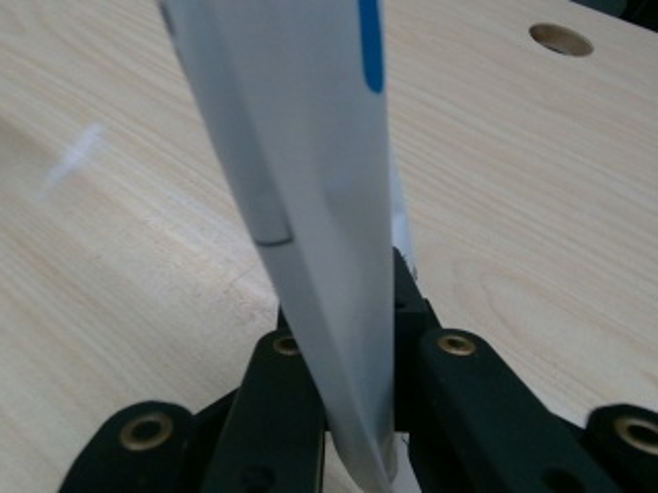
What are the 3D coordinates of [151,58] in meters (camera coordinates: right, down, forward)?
(-0.103, -0.108, 0.252)

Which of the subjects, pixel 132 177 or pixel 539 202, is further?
pixel 539 202

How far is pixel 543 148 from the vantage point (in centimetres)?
24.7

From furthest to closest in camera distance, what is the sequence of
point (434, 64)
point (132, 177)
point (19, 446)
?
point (434, 64) → point (132, 177) → point (19, 446)

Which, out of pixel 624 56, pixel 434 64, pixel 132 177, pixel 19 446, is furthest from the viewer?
pixel 624 56

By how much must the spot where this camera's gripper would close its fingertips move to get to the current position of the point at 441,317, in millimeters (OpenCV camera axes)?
(39, 19, 61)

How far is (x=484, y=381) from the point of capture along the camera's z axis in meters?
0.065

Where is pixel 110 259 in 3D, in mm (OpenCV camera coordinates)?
(-85, 5, 169)

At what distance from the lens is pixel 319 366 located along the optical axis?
61mm

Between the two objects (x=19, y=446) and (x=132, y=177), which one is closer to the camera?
(x=19, y=446)

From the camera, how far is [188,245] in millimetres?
177

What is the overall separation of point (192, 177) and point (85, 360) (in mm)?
91

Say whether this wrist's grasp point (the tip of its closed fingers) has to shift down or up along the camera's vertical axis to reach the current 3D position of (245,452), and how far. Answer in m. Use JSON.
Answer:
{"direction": "down", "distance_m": 0.016}

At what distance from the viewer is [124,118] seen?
0.218 meters

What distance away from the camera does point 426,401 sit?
2.91 inches

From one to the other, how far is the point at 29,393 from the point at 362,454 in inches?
4.67

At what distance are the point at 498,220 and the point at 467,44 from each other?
0.538 ft

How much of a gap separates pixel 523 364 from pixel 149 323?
0.448 feet

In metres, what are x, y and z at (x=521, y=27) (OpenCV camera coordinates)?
(0.143, -0.163, 0.338)

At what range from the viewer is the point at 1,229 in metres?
0.169

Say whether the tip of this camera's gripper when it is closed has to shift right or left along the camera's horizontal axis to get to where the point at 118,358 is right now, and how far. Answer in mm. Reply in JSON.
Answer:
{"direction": "left", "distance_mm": 75}

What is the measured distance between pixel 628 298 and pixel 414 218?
0.309ft

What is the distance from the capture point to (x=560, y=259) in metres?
0.199

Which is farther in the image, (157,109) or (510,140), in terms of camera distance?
(510,140)

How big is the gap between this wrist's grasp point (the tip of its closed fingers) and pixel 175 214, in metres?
0.103

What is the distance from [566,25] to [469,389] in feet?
1.250

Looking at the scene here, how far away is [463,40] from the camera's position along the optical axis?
1.030 feet
